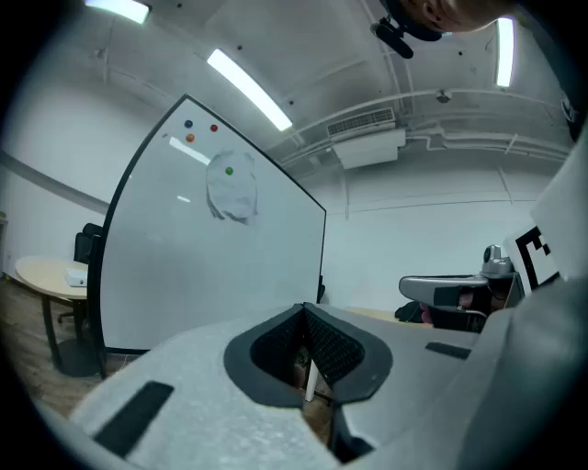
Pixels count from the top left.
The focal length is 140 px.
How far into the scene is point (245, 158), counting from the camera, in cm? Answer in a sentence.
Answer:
Looking through the camera, point (245, 158) is about 55.8 cm away.
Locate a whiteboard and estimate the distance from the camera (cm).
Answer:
(210, 266), 45.3 cm
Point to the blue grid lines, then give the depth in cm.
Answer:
I can't tell, because I don't see any blue grid lines.
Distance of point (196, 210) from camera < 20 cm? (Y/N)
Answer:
N
